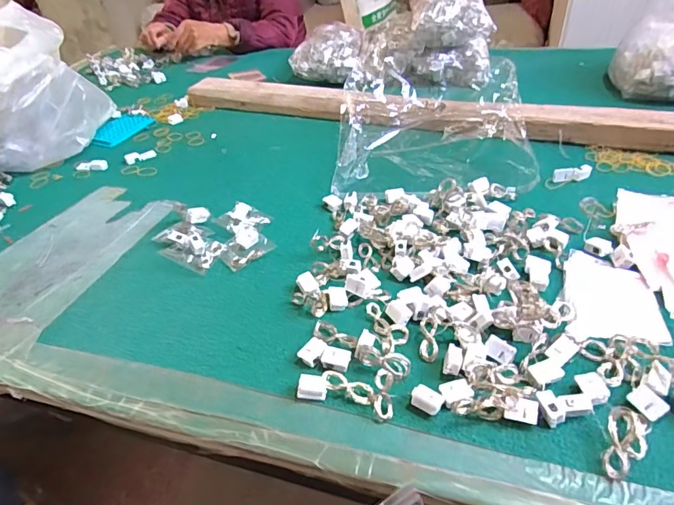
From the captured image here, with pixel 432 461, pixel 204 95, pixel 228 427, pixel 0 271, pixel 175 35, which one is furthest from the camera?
pixel 175 35

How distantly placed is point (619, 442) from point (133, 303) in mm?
530

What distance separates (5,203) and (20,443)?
519mm

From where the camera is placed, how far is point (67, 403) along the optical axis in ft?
1.596

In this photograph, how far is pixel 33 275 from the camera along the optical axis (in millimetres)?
645

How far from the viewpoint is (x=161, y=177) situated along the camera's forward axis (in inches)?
33.22

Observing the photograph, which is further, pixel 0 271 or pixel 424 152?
pixel 424 152

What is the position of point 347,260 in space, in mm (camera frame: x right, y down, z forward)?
(13, 10, 588)

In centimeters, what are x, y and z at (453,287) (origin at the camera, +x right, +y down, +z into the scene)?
(13.2, 4.0, 53.5)

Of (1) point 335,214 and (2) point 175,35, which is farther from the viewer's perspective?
(2) point 175,35

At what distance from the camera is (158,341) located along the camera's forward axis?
0.536 m

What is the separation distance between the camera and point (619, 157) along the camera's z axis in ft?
2.518

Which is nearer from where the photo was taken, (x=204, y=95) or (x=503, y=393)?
(x=503, y=393)

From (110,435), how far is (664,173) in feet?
3.814

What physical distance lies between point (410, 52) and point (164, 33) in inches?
28.23

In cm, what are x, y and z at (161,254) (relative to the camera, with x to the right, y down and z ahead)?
(-23.6, 0.2, 63.0)

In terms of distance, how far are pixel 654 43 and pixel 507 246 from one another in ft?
2.051

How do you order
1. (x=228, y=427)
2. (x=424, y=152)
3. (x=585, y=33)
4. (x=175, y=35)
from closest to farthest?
(x=228, y=427)
(x=424, y=152)
(x=175, y=35)
(x=585, y=33)

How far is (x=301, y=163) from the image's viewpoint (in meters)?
0.835

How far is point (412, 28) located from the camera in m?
1.033

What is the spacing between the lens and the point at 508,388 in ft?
1.368

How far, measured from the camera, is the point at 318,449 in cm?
41.4

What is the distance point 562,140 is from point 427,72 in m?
0.383
